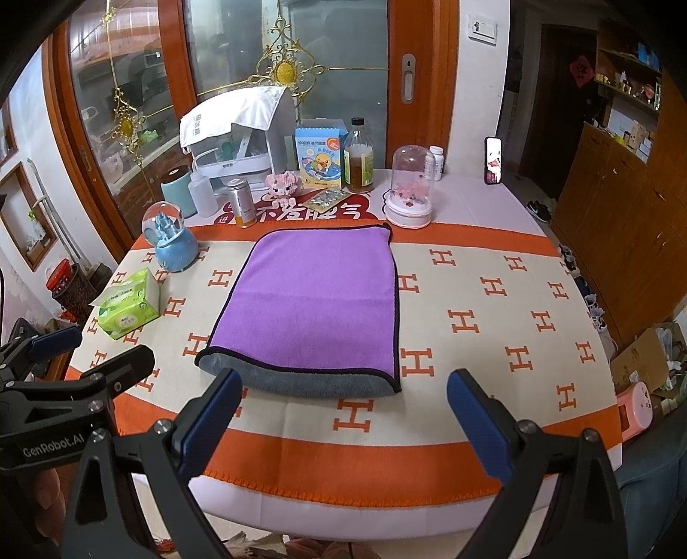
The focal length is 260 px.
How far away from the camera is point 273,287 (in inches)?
17.71

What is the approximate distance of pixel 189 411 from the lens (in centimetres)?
8.1

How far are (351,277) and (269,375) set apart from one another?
216 mm

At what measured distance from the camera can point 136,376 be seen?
0.340ft

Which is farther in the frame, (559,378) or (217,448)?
(559,378)

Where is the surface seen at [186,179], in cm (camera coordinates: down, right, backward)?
(-31.4, -42.6, -57.0)

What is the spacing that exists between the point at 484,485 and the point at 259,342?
383mm

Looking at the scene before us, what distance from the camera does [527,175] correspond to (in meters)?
2.444

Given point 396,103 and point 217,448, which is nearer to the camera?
point 217,448

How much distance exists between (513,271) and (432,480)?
1.394 ft

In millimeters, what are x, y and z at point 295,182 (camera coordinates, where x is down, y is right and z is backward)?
(-281, -121, -604)

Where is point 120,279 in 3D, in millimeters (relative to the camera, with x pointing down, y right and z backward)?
(-41, -577, -497)

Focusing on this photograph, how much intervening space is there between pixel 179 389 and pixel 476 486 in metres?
0.444

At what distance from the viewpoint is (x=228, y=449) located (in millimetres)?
281

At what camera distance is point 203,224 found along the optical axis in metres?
0.613

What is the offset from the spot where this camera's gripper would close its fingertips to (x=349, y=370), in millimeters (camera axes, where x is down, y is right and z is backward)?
(63, 6, -212)

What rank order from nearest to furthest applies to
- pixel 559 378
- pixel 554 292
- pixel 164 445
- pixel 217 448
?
pixel 164 445
pixel 217 448
pixel 559 378
pixel 554 292

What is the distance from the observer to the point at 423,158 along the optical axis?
450mm

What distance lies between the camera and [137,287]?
1.281 ft

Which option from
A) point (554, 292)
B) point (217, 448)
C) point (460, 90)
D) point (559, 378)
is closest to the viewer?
point (217, 448)

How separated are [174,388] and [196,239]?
33.3 cm

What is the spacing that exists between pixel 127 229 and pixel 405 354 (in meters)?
1.486

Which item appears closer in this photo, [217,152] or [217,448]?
[217,448]

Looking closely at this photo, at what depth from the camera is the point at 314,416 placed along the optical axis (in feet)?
1.032

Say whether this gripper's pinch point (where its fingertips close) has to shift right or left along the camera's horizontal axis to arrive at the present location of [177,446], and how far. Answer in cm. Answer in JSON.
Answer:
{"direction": "left", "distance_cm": 5.7}

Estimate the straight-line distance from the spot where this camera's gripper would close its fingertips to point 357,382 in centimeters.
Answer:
20.8

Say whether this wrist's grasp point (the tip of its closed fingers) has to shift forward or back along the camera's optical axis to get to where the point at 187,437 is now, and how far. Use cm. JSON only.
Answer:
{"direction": "back", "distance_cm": 6.0}
